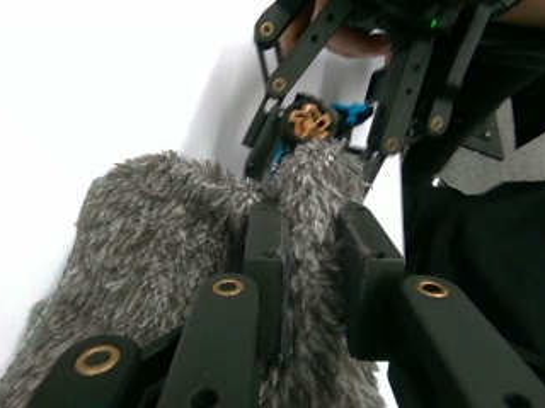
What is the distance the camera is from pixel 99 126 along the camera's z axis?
211 millimetres

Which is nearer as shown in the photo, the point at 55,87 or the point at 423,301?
the point at 423,301

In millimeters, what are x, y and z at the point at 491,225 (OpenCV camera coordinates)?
(191, 19, 321)

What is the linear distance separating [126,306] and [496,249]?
0.999 feet

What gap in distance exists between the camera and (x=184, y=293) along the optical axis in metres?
0.10

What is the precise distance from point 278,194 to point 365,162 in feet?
0.27

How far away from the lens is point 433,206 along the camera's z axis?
0.39m

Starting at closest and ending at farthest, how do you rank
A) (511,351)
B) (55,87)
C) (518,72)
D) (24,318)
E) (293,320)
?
(511,351)
(293,320)
(24,318)
(55,87)
(518,72)

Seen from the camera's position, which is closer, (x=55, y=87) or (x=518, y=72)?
(x=55, y=87)

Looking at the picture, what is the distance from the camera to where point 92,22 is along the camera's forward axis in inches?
9.69

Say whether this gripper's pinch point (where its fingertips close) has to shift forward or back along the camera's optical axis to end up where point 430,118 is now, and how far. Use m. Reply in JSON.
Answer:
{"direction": "forward", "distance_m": 0.050}

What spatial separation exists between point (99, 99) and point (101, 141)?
31 mm

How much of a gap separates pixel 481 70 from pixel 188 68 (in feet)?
1.04

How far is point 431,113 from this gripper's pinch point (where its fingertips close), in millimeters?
91

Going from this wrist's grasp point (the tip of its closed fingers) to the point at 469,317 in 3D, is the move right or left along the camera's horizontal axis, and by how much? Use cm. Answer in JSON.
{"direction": "right", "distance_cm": 2.2}

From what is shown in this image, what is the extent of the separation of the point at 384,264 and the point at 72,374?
5.6 cm

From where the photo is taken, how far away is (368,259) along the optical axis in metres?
0.07

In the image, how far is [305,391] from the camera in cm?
7.9

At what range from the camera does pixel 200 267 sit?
3.92 inches

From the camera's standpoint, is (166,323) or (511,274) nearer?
(166,323)

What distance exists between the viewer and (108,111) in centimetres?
21.7

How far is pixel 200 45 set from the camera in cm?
26.3

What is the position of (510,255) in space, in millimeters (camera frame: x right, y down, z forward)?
(192, 42, 296)

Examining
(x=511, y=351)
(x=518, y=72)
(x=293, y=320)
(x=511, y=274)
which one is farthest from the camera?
(x=518, y=72)

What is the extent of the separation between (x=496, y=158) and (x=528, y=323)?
3.947 feet

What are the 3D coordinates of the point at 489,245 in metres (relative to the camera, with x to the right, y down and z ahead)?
(0.181, 0.035, 0.305)

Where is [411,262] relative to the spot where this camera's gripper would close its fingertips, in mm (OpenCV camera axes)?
(111, 44, 209)
